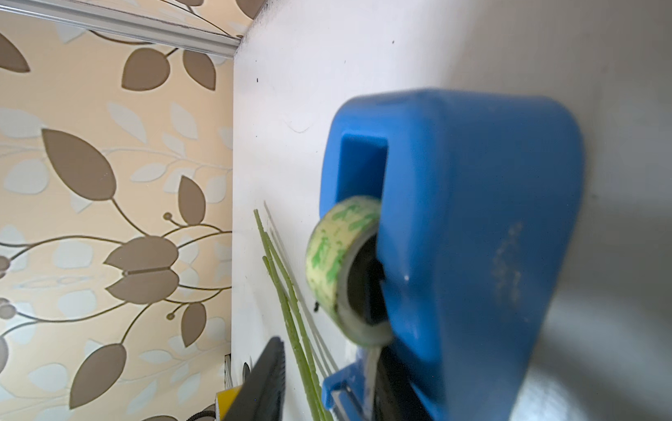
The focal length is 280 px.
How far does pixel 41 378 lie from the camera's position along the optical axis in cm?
58.5

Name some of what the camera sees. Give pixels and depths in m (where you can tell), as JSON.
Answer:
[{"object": "blue dispenser", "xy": [478, 233]}, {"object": "pale greenish roll", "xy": [333, 253], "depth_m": 0.070}]

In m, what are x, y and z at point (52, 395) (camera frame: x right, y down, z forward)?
(-0.630, 0.380, 0.602)

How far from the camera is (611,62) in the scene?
66mm

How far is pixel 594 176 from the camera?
0.071 metres

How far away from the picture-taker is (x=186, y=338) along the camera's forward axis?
0.722 meters

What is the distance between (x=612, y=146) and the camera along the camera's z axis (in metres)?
0.068

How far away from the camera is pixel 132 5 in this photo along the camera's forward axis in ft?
1.461

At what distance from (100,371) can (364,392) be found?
83.8 cm

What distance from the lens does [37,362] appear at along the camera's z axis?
574 mm

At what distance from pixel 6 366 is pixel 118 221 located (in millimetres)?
340

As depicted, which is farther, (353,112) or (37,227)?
(37,227)

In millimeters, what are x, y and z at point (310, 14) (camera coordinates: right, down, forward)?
(-21, -144, 209)

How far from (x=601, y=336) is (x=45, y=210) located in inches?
30.97

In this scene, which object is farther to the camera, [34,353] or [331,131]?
[34,353]

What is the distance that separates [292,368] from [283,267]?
0.090 metres

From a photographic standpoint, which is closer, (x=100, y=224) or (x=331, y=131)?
(x=331, y=131)

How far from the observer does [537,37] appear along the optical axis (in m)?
0.078
